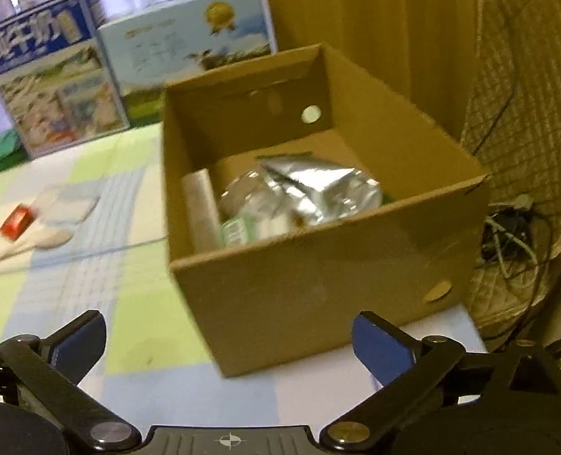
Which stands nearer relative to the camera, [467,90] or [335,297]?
[335,297]

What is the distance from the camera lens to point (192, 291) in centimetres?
23.6

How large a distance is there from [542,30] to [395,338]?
0.732 metres

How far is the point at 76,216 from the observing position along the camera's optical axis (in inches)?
20.15

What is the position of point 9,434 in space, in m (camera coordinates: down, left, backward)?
(0.033, 0.041, -0.047)

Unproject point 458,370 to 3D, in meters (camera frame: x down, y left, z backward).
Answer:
(0.031, -0.040, -0.081)

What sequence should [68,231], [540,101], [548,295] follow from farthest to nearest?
1. [548,295]
2. [540,101]
3. [68,231]

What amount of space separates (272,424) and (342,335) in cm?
8.5

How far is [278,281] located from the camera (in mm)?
246

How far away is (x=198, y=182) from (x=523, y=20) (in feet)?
2.191

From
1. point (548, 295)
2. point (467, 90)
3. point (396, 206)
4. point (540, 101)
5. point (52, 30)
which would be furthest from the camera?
point (467, 90)

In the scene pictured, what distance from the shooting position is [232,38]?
2.002 feet

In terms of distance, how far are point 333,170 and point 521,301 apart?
21.37 inches

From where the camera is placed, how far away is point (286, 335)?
28.3 cm

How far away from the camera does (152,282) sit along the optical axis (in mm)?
403

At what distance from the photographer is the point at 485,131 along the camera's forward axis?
79.5 centimetres

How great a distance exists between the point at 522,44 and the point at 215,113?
59.1cm

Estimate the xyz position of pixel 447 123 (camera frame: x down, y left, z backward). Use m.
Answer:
(-0.267, -0.443, -0.980)

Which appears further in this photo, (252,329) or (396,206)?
(252,329)

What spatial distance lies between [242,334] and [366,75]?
28.1cm

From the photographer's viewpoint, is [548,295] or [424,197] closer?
[424,197]

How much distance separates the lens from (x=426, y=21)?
31.13 inches

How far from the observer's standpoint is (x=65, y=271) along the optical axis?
432 mm
